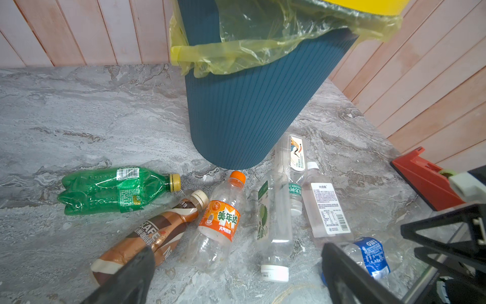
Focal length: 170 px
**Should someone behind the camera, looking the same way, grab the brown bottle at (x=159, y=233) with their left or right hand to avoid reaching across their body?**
left

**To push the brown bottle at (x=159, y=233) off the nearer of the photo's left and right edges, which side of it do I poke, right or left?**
right

